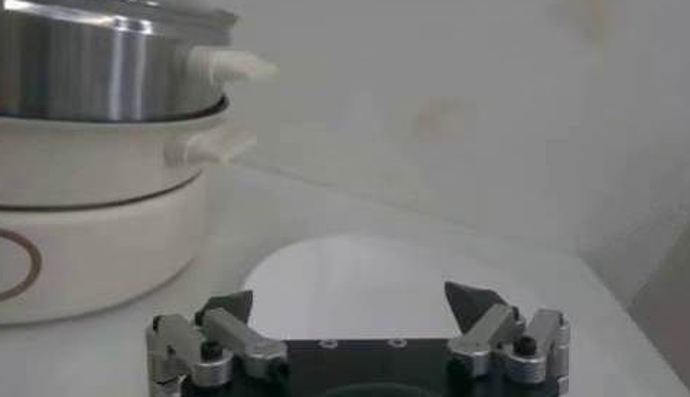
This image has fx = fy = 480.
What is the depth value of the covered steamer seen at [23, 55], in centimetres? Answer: 24.3cm.
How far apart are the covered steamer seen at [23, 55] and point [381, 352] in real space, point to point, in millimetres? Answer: 238mm.
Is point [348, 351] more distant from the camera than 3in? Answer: Yep.
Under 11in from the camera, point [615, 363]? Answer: Nope.
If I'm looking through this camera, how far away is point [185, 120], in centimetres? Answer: 32.3cm.
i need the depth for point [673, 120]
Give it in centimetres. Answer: 63.5cm.
